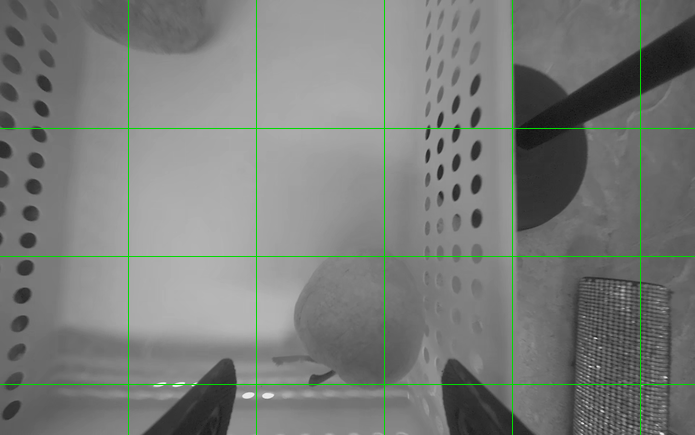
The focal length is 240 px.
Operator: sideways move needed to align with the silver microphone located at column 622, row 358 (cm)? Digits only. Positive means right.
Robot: +17.5
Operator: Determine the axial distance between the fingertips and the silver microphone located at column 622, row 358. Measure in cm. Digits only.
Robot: 4.0
